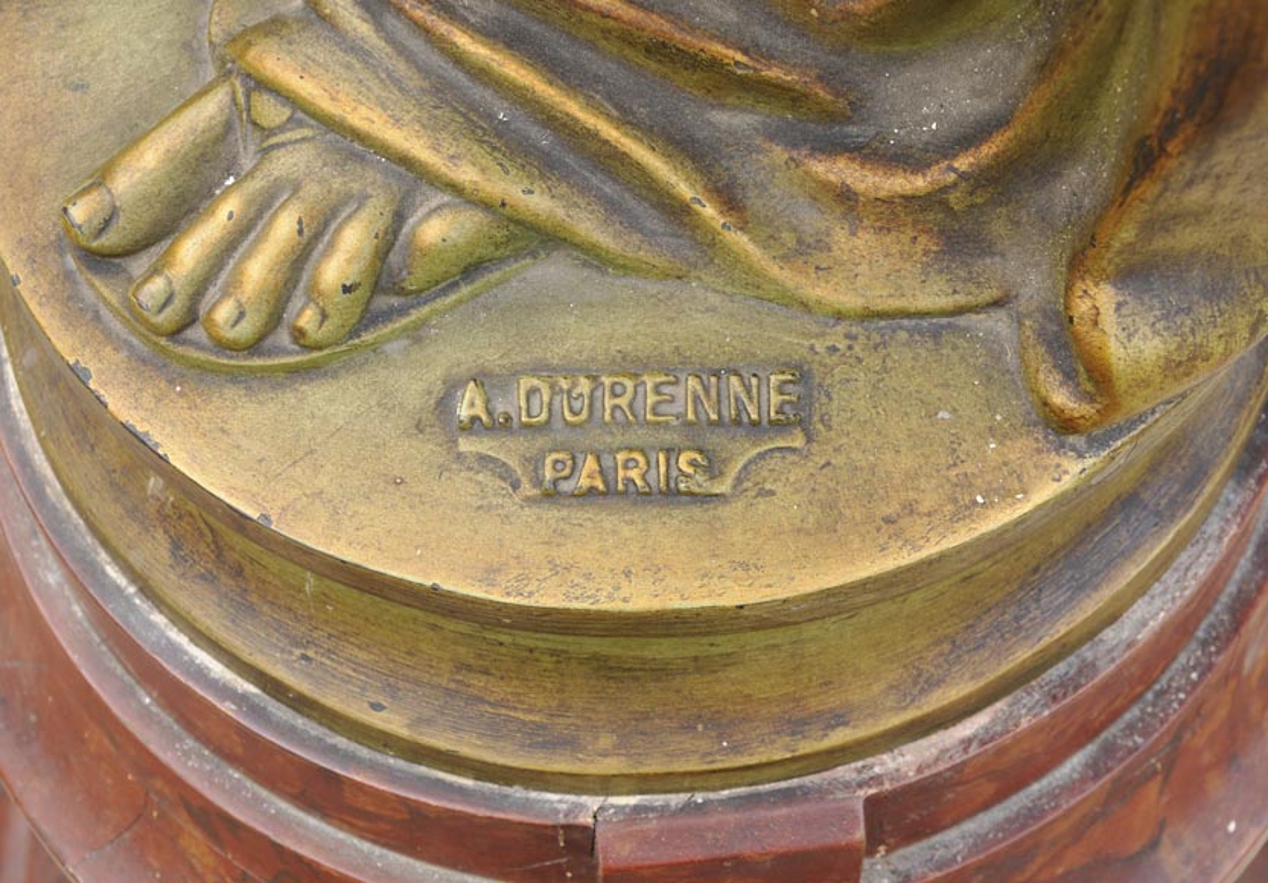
What's the camera's distance to the foundry mark plaque? -> 14.6 in
real length of the foundry mark plaque? -> 1.9 in
